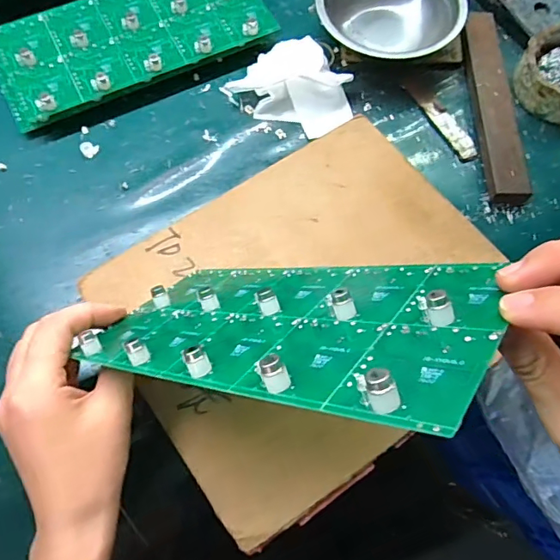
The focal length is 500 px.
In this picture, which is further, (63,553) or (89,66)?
(89,66)

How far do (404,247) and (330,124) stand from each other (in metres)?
0.133

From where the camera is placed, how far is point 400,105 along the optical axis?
0.436 metres

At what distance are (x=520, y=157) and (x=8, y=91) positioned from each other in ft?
1.396

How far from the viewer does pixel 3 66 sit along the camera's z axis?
42.1cm

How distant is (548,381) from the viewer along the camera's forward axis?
0.603 ft

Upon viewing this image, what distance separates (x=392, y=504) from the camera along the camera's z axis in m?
0.489

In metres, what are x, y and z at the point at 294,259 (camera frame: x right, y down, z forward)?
(0.011, -0.015, 0.360)

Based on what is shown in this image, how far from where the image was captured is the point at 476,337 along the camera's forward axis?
0.172 m

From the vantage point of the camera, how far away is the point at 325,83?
416 mm

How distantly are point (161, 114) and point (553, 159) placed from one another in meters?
0.339

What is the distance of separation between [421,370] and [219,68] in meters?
0.375

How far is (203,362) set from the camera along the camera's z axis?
213 millimetres

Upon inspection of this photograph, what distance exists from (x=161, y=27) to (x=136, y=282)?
0.240 metres

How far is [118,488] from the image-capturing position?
27.3 centimetres

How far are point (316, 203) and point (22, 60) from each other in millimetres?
273

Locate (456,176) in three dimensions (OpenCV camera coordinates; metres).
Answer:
(0.149, -0.087, 0.408)

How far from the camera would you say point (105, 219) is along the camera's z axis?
392 millimetres

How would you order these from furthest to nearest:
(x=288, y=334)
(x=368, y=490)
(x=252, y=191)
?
(x=368, y=490) > (x=252, y=191) > (x=288, y=334)

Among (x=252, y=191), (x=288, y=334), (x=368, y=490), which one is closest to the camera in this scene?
(x=288, y=334)

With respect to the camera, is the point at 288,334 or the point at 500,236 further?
the point at 500,236

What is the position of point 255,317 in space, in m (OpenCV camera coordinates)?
(-0.012, 0.018, 0.248)

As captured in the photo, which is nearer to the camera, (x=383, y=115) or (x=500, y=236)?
(x=500, y=236)
